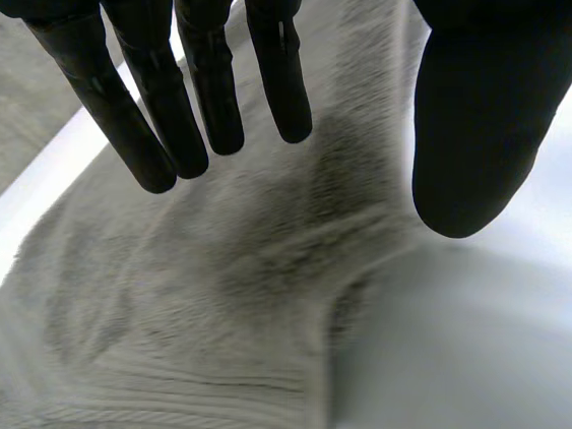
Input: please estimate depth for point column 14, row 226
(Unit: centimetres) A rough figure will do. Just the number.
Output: 48
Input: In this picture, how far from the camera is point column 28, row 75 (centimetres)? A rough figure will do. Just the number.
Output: 61
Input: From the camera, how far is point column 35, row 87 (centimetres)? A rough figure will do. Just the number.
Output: 62
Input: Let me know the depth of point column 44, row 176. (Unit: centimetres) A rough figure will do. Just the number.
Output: 55
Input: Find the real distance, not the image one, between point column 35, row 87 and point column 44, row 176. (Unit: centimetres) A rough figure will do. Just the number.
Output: 17
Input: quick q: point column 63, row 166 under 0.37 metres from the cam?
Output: Nope.
